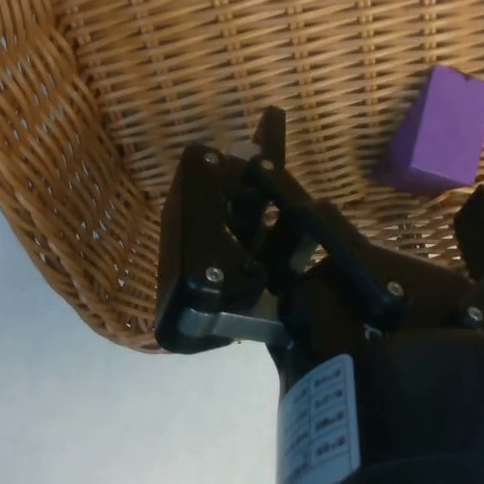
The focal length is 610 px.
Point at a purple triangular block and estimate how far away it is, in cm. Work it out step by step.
Position in the image: (440, 130)
Edge pixels: (416, 194), (463, 73)
Apparent size = sqrt((463 - 416)^2 + (194 - 73)^2) = 130 px
True size ≈ 5.5 cm
Distance = focal length * true size / apparent size = 610 * 5.5 / 130 = 25.8 cm
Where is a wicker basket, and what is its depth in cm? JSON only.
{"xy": [83, 201], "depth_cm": 25.1}
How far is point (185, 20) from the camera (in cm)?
23.8
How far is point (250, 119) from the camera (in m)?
0.261
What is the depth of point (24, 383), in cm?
38.4
